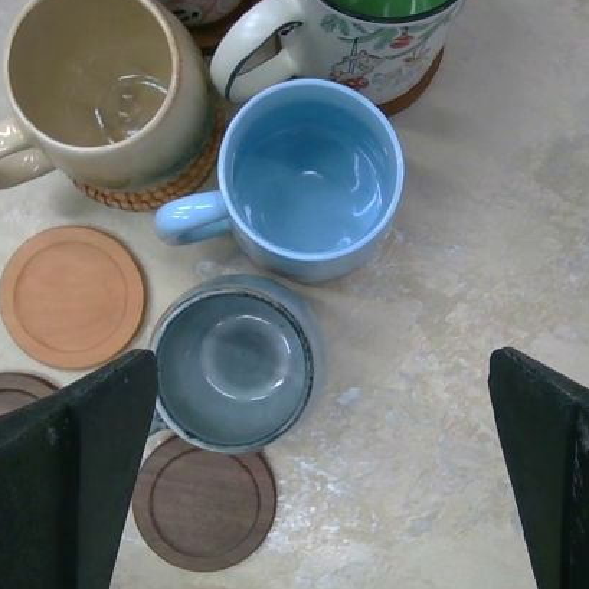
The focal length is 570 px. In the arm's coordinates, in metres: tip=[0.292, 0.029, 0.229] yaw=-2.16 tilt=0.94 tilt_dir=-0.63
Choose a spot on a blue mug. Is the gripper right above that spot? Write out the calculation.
Blue mug: pixel (308, 190)
Going straight down, the gripper lands at: (309, 343)
Error right in the picture: about 0.002 m
Error up in the picture: about 0.094 m
Picture right, in the arm's axes = (cos(yaw), sin(yaw)) = (cos(-2.16), sin(-2.16)) = (-0.556, -0.831)
Picture up, in the arm's axes = (-sin(yaw), cos(yaw)) = (0.831, -0.556)
Move = error right * picture right + error up * picture up = 0.002 * (-0.556, -0.831) + 0.094 * (0.831, -0.556) = (0.077, -0.054) m
Target = tip + move = (0.292, 0.029) + (0.077, -0.054) = (0.369, -0.025) m
Distance to move = sqrt(0.077^2 + (-0.054)^2) = 0.094 m
Lined up (within 0.02 m)? 0.094 >= 0.02, so no
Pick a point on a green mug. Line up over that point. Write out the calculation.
Green mug: pixel (360, 16)
Going straight down, the gripper lands at: (309, 343)
Error right in the picture: about 0.023 m
Error up in the picture: about 0.145 m
Picture right, in the arm's axes = (cos(yaw), sin(yaw)) = (cos(-2.16), sin(-2.16)) = (-0.556, -0.831)
Picture up, in the arm's axes = (-sin(yaw), cos(yaw)) = (0.831, -0.556)
Move = error right * picture right + error up * picture up = 0.023 * (-0.556, -0.831) + 0.145 * (0.831, -0.556) = (0.108, -0.100) m
Target = tip + move = (0.292, 0.029) + (0.108, -0.100) = (0.400, -0.071) m
Distance to move = sqrt(0.108^2 + (-0.100)^2) = 0.147 m
Lined up to begin with (within 0.02 m)? 0.147 >= 0.02, so no
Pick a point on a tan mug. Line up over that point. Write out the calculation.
Tan mug: pixel (107, 78)
Going straight down, the gripper lands at: (309, 343)
Error right in the picture: about -0.116 m
Error up in the picture: about 0.154 m
Picture right, in the arm's axes = (cos(yaw), sin(yaw)) = (cos(-2.16), sin(-2.16)) = (-0.556, -0.831)
Picture up, in the arm's axes = (-sin(yaw), cos(yaw)) = (0.831, -0.556)
Move = error right * picture right + error up * picture up = -0.116 * (-0.556, -0.831) + 0.154 * (0.831, -0.556) = (0.192, 0.011) m
Target = tip + move = (0.292, 0.029) + (0.192, 0.011) = (0.484, 0.040) m
Distance to move = sqrt(0.192^2 + 0.011^2) = 0.192 m
Lined up to begin with (within 0.02 m)? 0.192 >= 0.02, so no
